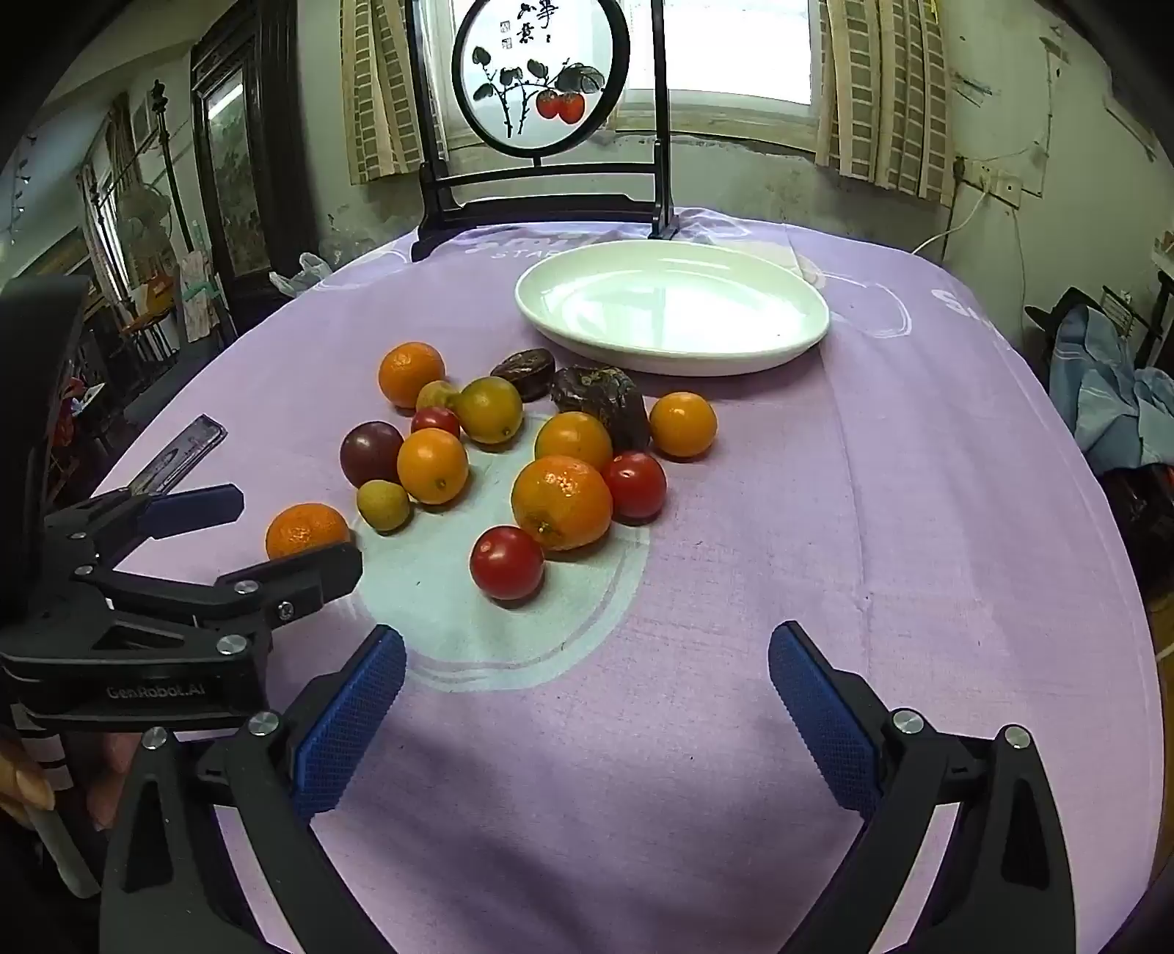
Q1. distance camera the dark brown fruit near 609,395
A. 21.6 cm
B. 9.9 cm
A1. A. 21.6 cm

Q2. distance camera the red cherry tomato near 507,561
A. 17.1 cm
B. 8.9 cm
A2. A. 17.1 cm

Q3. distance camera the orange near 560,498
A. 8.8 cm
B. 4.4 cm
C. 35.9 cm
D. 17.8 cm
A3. D. 17.8 cm

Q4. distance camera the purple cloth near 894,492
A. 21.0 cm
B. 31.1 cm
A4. A. 21.0 cm

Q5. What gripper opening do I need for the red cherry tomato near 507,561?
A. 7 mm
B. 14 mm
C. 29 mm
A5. C. 29 mm

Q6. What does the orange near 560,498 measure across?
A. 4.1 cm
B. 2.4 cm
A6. A. 4.1 cm

